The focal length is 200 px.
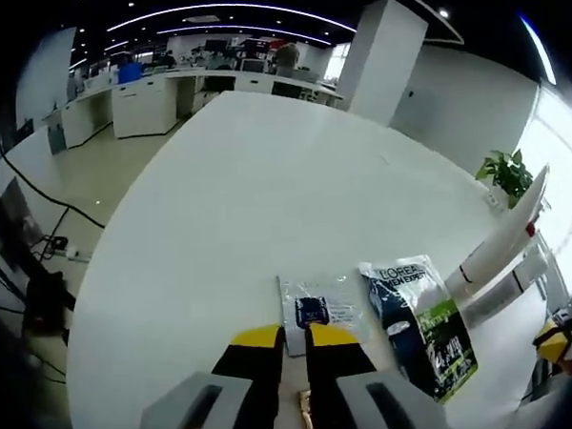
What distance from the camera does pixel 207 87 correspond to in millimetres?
2283

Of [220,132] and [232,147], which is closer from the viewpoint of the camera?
[232,147]

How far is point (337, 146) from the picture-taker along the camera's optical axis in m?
0.39

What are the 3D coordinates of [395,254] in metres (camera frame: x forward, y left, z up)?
(0.187, -0.115, -0.040)

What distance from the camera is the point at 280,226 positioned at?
18.1 centimetres

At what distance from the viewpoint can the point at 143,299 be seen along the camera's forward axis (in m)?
0.10

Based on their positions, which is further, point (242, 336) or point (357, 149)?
point (357, 149)

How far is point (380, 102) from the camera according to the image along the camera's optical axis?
82.22 inches

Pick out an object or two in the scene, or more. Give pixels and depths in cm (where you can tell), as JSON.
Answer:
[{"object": "potted plant", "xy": [504, 173]}, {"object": "white bottles", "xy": [499, 246]}, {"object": "floor", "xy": [89, 187]}, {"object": "white table", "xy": [262, 201], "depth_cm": 20.2}, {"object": "silver sachet", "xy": [316, 311], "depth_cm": 12.7}]

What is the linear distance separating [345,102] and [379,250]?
2.61 m

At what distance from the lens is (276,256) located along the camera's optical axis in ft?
0.51

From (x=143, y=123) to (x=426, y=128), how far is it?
361.4 cm

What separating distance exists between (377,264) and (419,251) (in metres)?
0.08

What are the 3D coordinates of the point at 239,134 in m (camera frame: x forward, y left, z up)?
(0.327, 0.080, 0.140)

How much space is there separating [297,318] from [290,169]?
0.637ft

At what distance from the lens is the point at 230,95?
62.3 cm

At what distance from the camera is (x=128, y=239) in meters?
0.13

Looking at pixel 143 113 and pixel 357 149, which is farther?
pixel 143 113
